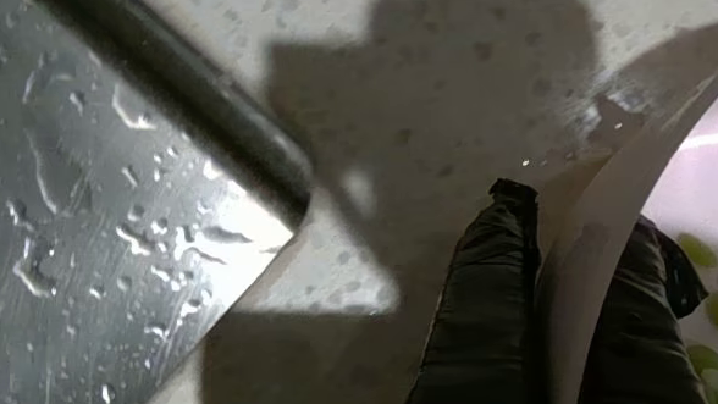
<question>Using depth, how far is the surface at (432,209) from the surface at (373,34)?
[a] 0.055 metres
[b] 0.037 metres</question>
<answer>b</answer>
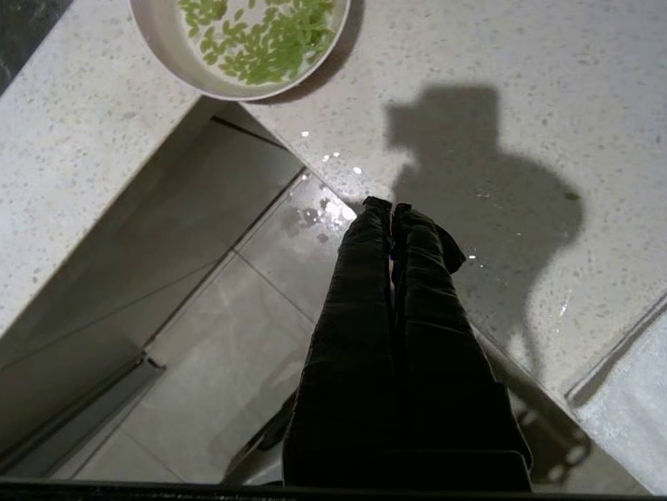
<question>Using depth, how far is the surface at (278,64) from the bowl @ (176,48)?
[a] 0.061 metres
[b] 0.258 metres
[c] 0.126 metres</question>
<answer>a</answer>
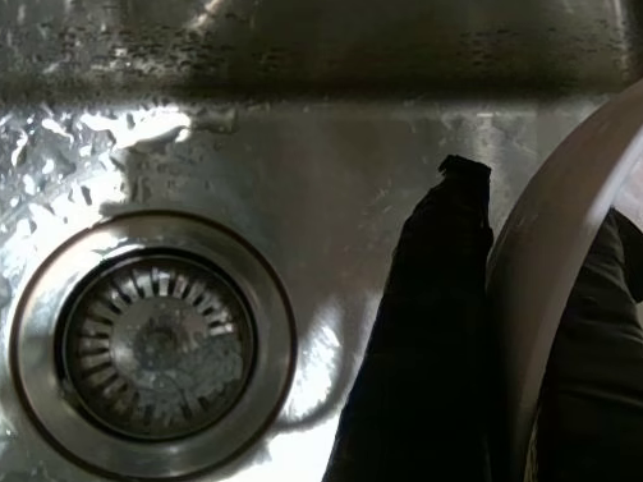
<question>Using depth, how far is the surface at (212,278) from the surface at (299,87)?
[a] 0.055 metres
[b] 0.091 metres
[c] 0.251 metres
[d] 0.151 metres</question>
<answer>b</answer>
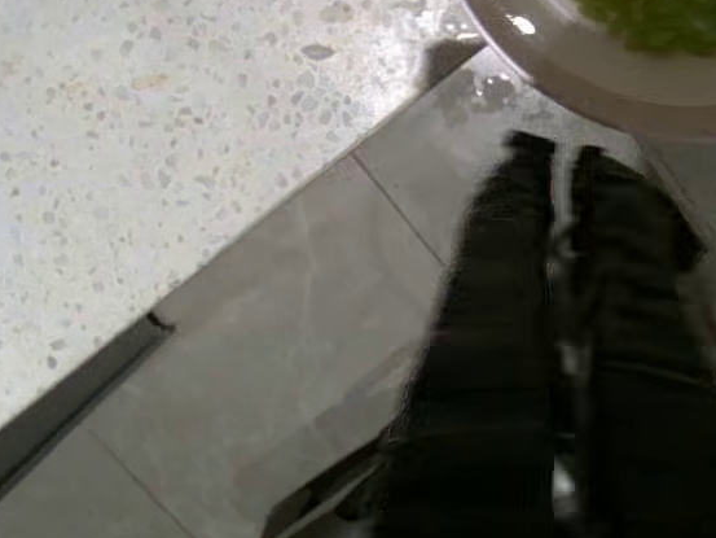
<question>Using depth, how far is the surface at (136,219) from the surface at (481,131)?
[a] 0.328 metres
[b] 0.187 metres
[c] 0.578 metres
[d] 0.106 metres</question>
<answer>d</answer>
